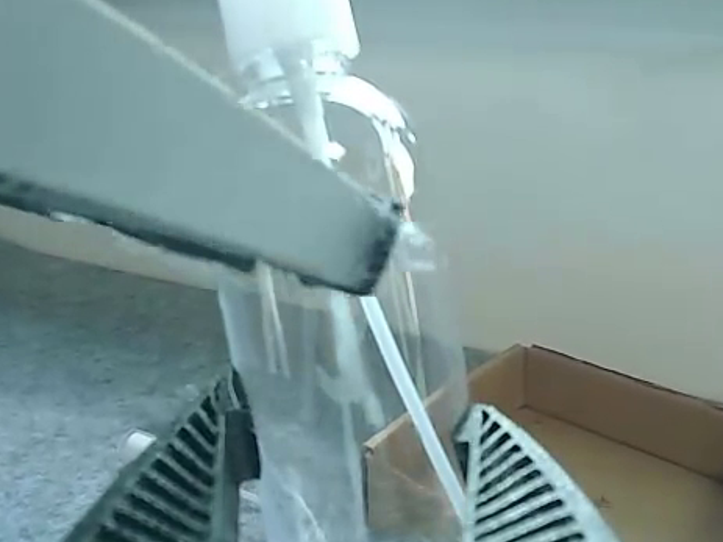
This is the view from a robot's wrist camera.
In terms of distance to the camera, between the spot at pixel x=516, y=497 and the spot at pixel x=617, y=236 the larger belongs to the spot at pixel x=617, y=236.
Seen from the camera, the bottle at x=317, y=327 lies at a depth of 13 cm.
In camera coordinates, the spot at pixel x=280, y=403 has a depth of 13 cm.
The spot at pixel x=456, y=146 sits 48 cm from the camera.
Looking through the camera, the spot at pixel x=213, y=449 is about 12 cm away.
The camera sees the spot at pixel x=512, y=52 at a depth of 44 cm.
